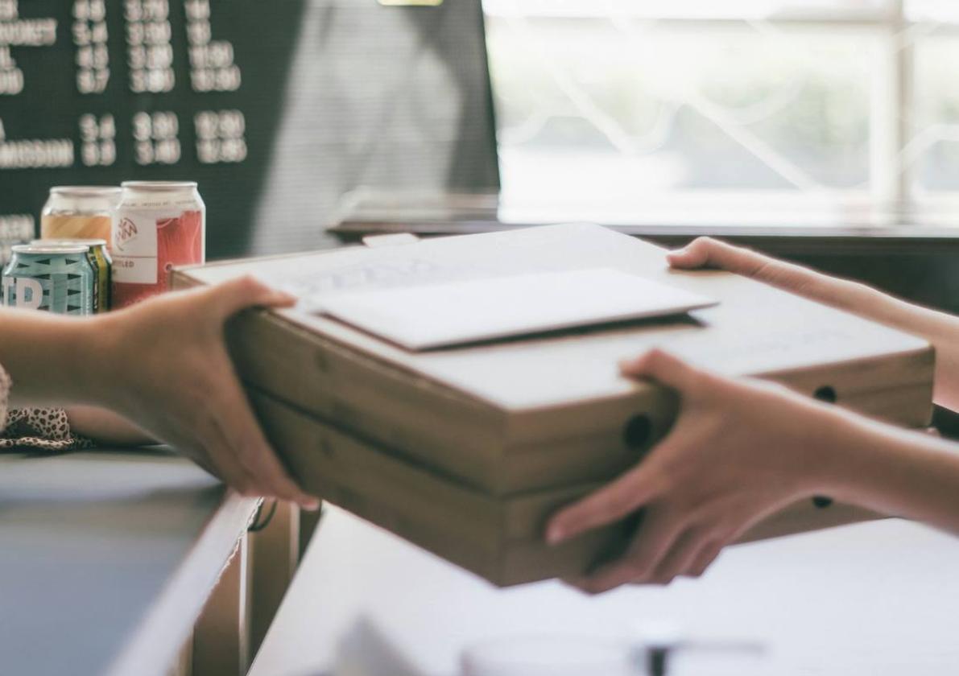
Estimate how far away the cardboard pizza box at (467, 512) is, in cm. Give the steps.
Opposite edges: (253, 409), (642, 516)
True span ≈ 23.3 cm
Span in pixels = √((642 - 253)² + (516 - 409)²) = 403 px
Focal length ≈ 2350 px
Depth = focal length × true span / span in pixels = 2350 × 23.3 / 403 = 135.9 cm
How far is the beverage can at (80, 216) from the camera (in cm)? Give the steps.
Opposite edges: (40, 216), (113, 215)
True span ≈ 5.5 cm
Span in pixels = √((113 - 40)² + (216 - 215)²) = 73 px
Depth = focal length × true span / span in pixels = 2350 × 5.5 / 73 = 177.1 cm
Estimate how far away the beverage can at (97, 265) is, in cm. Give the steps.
Opposite edges: (41, 239), (107, 311)
True span ≈ 7.0 cm
Span in pixels = √((107 - 41)² + (311 - 239)²) = 98 px
Depth = focal length × true span / span in pixels = 2350 × 7.0 / 98 = 167.9 cm
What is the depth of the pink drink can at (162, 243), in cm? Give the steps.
Opposite edges: (132, 180), (132, 304)
True span ≈ 8.8 cm
Span in pixels = 304 - 180 = 124 px
Depth = focal length × true span / span in pixels = 2350 × 8.8 / 124 = 166.8 cm
